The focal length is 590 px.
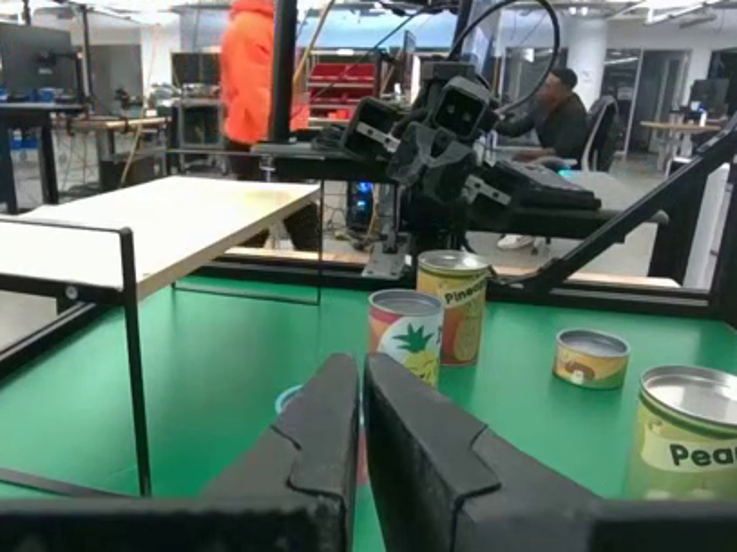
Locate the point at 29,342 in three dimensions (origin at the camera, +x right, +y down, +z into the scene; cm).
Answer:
(-32.2, 6.4, 52.6)

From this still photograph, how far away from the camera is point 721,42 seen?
4353 mm

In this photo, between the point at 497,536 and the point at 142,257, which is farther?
the point at 142,257

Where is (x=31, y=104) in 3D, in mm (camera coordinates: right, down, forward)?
(-2190, -1122, 3589)

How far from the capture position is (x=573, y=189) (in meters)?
1.076

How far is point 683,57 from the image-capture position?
4.397 meters

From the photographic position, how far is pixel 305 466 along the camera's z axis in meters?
0.064

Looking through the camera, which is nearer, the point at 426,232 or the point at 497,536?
the point at 497,536

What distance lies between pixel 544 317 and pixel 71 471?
53.1cm

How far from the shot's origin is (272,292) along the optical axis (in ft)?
2.444

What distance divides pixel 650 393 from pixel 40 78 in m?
4.279

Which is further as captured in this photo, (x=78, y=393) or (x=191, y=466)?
(x=78, y=393)

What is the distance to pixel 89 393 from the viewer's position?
0.480m

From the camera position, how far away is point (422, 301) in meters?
0.507

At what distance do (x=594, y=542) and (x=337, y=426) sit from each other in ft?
0.135

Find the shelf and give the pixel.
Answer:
(140, 216)

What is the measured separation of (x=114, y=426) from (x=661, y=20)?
16.101 ft

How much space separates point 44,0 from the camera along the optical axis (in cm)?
408.7
